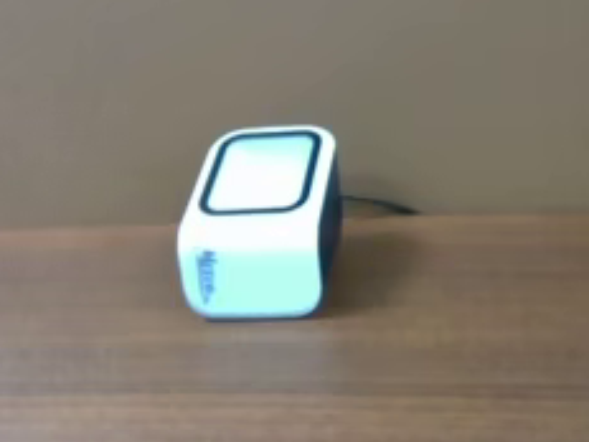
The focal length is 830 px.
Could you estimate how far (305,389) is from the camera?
448 millimetres

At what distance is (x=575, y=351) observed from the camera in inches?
17.05

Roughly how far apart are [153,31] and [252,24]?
0.249ft

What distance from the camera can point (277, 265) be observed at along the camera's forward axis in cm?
50.6

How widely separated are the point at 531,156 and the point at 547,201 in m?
0.04

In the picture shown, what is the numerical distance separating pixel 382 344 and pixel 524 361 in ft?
0.28

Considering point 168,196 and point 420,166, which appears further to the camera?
point 168,196

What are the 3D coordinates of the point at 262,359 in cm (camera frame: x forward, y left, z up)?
(48.5, 1.6, -8.0)

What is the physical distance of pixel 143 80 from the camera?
0.65 m

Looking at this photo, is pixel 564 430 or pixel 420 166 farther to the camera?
pixel 420 166

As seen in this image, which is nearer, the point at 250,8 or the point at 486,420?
the point at 486,420

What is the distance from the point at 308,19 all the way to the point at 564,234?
0.24 metres

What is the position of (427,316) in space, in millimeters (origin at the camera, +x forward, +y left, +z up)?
(497, -83, -58)

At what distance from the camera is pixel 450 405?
0.41 m

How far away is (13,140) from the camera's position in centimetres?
70.7

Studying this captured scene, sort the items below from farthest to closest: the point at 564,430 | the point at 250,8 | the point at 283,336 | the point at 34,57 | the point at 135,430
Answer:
the point at 34,57 → the point at 250,8 → the point at 283,336 → the point at 135,430 → the point at 564,430

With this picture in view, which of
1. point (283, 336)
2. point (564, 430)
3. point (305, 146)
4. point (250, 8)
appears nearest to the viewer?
point (564, 430)

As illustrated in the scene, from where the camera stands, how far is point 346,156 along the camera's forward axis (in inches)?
24.92

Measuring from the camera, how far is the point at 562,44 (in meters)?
0.55

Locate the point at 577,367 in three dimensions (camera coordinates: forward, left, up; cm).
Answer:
(42.1, -15.1, -7.8)

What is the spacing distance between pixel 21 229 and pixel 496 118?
0.41m

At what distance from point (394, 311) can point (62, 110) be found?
0.33 meters

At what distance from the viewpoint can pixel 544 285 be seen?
1.655 feet
